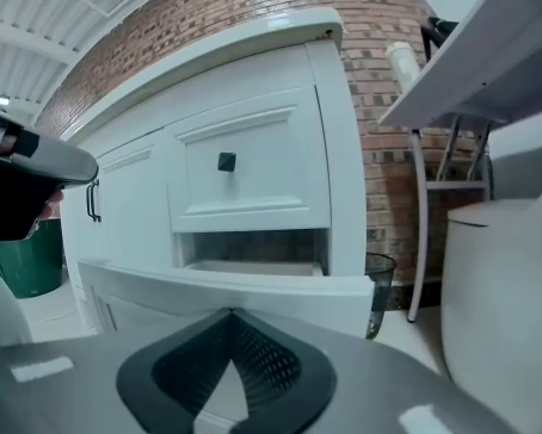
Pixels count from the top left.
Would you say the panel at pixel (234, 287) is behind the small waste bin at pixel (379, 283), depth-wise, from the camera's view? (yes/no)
No

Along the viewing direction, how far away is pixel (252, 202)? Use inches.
11.3 in

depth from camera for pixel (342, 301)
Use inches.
4.1 in

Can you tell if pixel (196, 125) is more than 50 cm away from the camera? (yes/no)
No

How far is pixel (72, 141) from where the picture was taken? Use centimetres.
34.9 cm

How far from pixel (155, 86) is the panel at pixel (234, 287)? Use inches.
16.8 in

